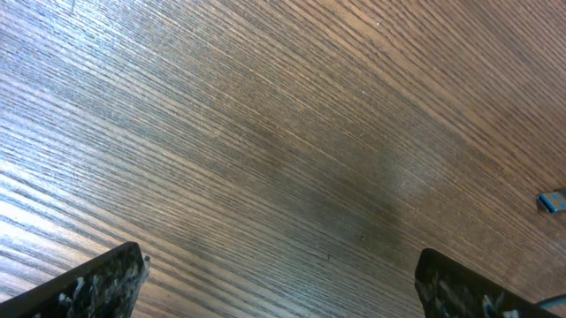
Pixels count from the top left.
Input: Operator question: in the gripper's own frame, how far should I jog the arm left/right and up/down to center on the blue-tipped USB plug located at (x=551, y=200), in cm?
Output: Move 16.7 cm right and 2.8 cm down.
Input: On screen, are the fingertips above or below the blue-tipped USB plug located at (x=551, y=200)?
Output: The fingertips appear below the blue-tipped USB plug located at (x=551, y=200) in the picture.
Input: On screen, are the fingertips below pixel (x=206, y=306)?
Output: No.
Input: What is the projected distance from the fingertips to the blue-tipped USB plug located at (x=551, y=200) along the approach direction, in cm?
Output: It's 7.7 cm.
